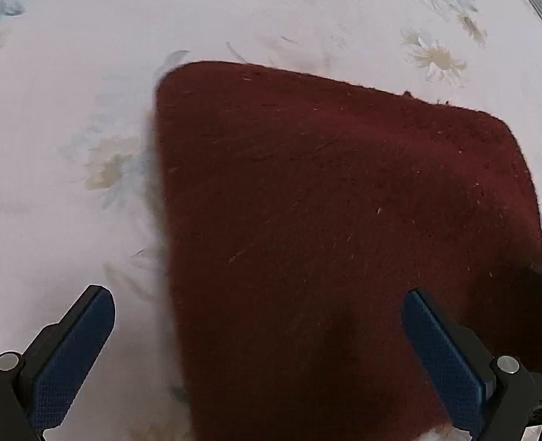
1. In the actual world, pixel column 206, row 216 is how far from pixel column 391, row 206 in centimetres? Digits only.
9.2
2. In the actual world, pixel column 502, row 116 is how far from pixel column 155, row 387 in centimetres? Digits only.
41.9
3. In the actual world, pixel column 198, row 42 is how far from pixel column 384, row 68 in centimetres? Digits only.
16.8
4. Give me the range from the camera to pixel column 384, row 68. (Unit: centimetres) Digits only.
28.1
5. What's the z-distance of pixel column 482, row 373 from the camera in centimetres? Digits only.
6.7
6. farther from camera: pixel column 206, row 216 or pixel column 155, row 387?
pixel column 155, row 387
7. Would you say pixel column 391, row 206 lies more than 31 cm from where the camera is?
Nope.
